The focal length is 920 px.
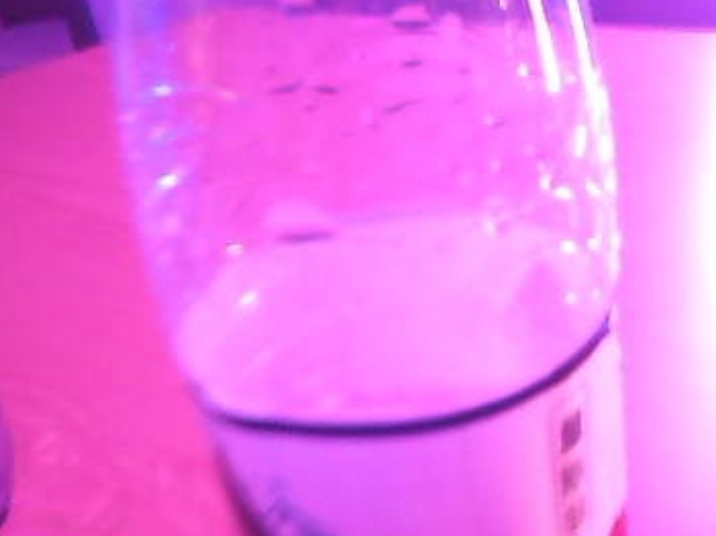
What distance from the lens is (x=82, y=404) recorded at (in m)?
0.375

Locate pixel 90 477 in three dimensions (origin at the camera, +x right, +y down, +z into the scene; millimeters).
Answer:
(-91, 73, 331)

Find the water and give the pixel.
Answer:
(390, 327)

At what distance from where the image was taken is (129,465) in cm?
33.5

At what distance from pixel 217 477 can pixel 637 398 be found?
0.149 m

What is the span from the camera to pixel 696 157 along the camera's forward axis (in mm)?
517

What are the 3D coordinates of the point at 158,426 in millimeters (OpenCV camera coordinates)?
(-73, 59, 354)

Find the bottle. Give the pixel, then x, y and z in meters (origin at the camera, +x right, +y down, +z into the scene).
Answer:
(411,459), at (0.007, 0.025, 0.118)

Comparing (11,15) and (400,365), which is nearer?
(400,365)

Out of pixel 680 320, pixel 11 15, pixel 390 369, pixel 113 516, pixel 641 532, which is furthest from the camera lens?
pixel 11 15

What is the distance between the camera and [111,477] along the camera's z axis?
32.9 cm

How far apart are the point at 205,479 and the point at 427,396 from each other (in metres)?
0.217

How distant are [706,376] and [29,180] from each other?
46.5cm

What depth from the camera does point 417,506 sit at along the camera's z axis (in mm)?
120

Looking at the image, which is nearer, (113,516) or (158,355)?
(113,516)

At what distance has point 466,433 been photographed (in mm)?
118

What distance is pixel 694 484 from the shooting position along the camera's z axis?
0.276 metres

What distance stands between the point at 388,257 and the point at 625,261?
1.031 feet

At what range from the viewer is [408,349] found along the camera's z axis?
4.76 inches
